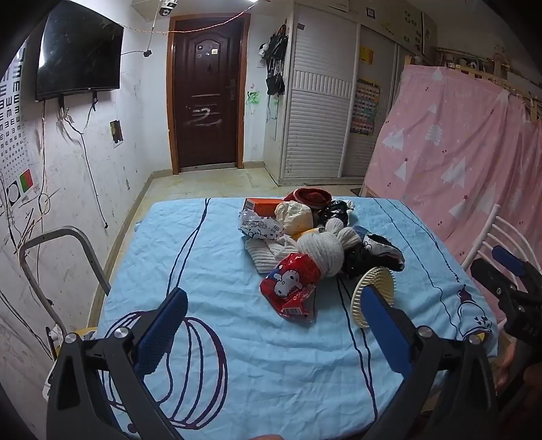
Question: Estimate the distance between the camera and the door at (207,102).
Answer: 2001 millimeters

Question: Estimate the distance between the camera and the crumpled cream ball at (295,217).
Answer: 278 millimeters

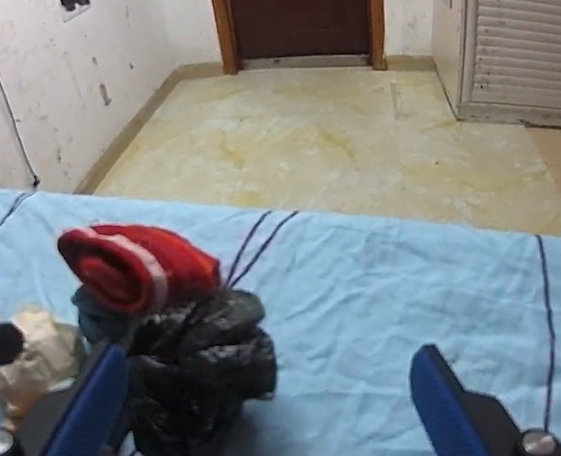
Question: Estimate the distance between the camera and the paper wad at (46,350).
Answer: 177 millimeters

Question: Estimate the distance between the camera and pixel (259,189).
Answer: 1607 millimeters

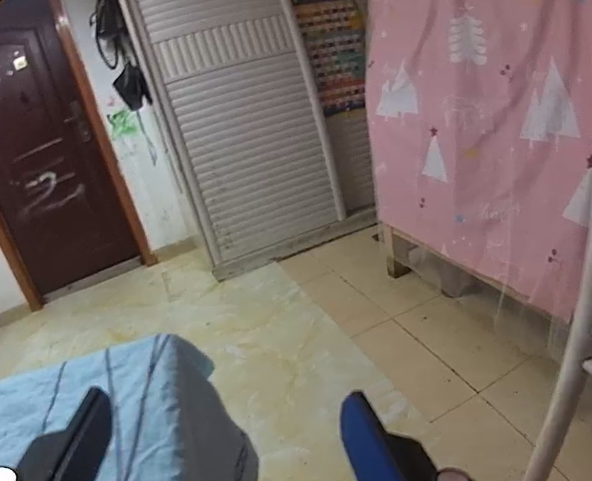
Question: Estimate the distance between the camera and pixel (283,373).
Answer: 1407 millimeters

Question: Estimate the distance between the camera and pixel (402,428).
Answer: 1076 millimeters

